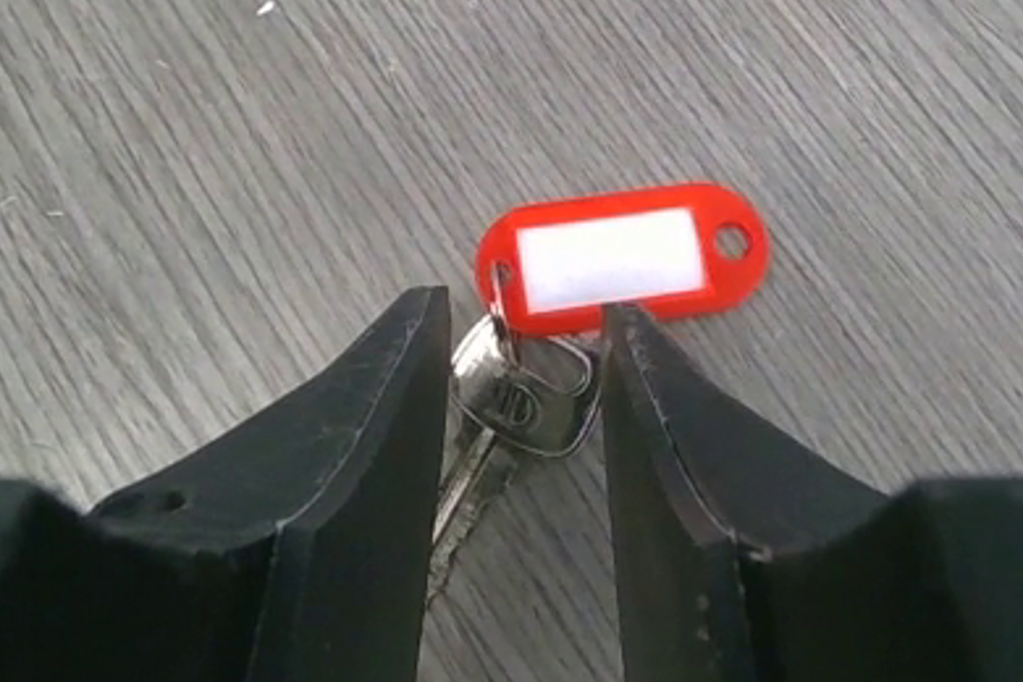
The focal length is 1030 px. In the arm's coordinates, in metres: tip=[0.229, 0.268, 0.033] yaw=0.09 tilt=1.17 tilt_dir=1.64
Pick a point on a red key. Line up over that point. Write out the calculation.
Red key: at (670, 247)
Where the gripper would land: (514, 347)
Error right in the picture ≈ 0.026 m
Error up in the picture ≈ 0.016 m
Picture right, in the arm's axes = (cos(yaw), sin(yaw)) = (cos(0.09), sin(0.09)) = (0.996, 0.090)
Picture up, in the arm's axes = (-sin(yaw), cos(yaw)) = (-0.090, 0.996)
Move = error right · picture right + error up · picture up = 0.026 · (0.996, 0.090) + 0.016 · (-0.090, 0.996) = (0.024, 0.018) m
New position = tip + move = (0.229, 0.268) + (0.024, 0.018) = (0.253, 0.286) m
Length of the move = √(0.024² + 0.018²) = 0.030 m
Lined up already (within 0.02 m)? 0.030 ≥ 0.02, so no
